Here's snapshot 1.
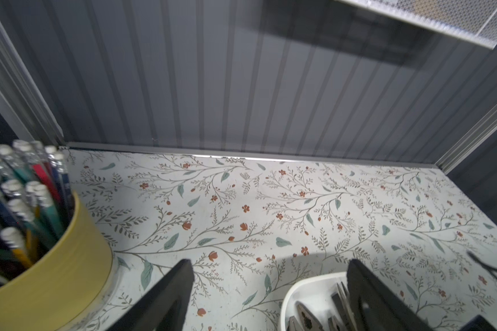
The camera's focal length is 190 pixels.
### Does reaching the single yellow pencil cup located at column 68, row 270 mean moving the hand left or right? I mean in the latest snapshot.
Left.

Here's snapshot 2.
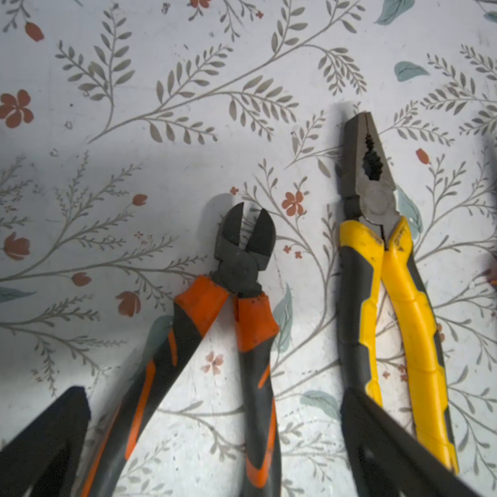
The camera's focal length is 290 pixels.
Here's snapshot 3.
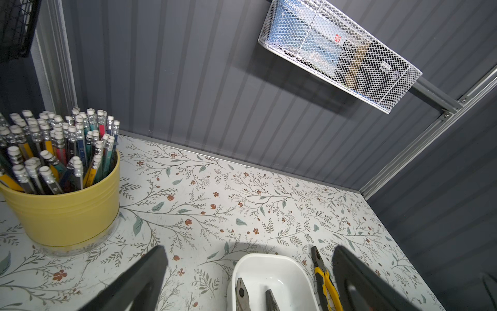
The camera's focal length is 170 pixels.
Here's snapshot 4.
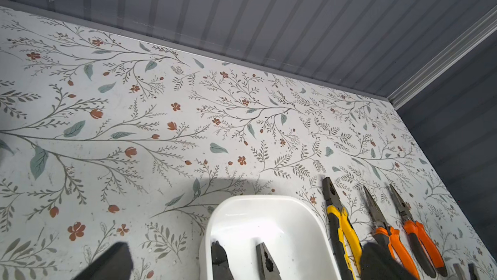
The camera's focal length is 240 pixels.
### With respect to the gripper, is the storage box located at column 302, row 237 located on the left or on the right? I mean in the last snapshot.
Right.

